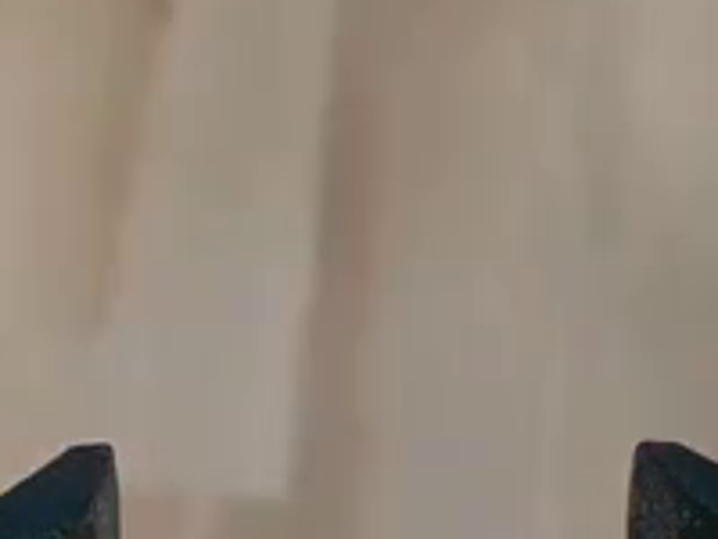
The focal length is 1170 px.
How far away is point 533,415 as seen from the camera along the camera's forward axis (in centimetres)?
24.8

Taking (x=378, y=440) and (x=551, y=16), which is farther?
(x=551, y=16)

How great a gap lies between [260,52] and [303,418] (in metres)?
0.103

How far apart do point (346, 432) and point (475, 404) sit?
2.8cm

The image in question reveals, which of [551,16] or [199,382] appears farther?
[551,16]

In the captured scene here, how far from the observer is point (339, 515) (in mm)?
236

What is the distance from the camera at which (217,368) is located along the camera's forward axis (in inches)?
9.97

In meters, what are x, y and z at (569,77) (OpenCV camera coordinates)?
(0.052, -0.048, 0.294)

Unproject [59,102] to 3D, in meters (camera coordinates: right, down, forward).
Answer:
(-0.077, -0.042, 0.292)

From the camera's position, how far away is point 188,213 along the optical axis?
0.274 meters

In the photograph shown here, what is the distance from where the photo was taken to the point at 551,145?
0.931 ft

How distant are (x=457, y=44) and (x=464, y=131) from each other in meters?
0.028

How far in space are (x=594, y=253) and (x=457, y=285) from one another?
0.106ft

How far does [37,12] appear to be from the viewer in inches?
12.14

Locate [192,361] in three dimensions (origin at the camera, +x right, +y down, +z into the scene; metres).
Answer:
(-0.037, 0.020, 0.254)

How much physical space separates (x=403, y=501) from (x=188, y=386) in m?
0.053

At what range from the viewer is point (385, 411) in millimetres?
248

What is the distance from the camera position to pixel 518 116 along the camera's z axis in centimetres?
28.8

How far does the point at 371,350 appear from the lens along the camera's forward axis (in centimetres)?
25.5
